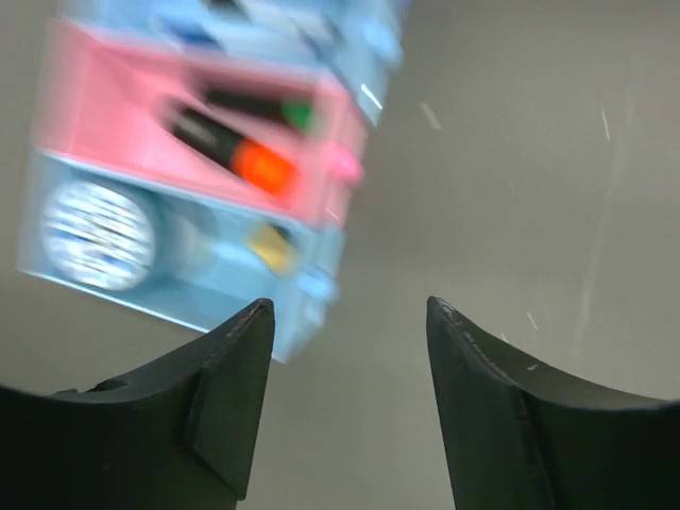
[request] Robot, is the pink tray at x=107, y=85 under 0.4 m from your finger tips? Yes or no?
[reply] yes
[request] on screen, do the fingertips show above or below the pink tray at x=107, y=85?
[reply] below
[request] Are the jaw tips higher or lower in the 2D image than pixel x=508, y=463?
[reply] higher
